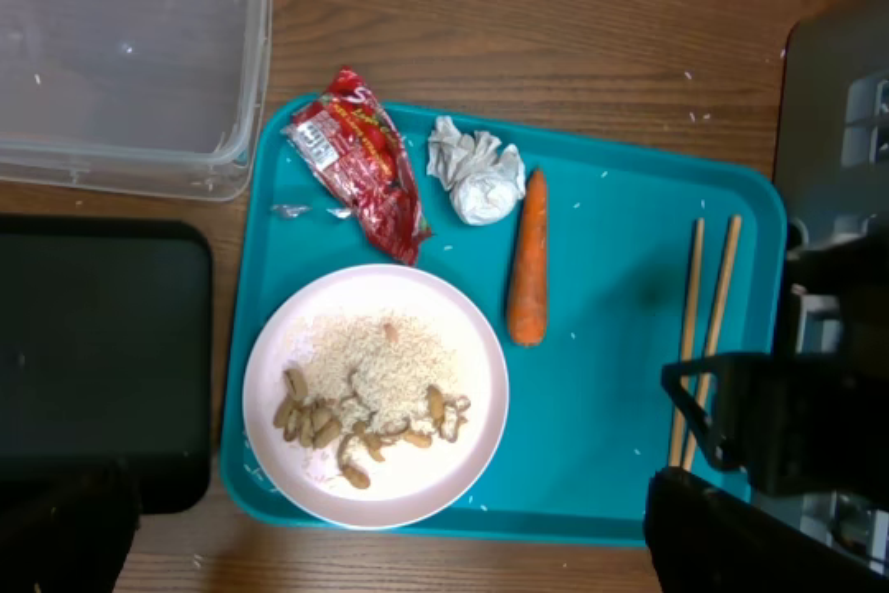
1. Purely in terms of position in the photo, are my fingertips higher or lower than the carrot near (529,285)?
lower
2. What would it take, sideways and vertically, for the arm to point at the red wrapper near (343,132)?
left: 3.4 centimeters, up: 1.2 centimeters
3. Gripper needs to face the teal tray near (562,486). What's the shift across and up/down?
right: 13.2 centimeters, down: 24.2 centimeters
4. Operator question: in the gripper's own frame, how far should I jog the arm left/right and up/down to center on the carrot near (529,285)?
right: 9.7 centimeters, down: 8.8 centimeters
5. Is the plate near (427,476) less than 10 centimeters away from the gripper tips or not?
nope
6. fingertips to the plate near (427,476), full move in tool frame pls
right: 2.5 centimeters, down: 21.7 centimeters, forward: 22.3 centimeters
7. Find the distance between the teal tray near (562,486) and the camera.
~41.5 centimeters
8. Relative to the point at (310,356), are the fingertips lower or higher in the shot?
lower
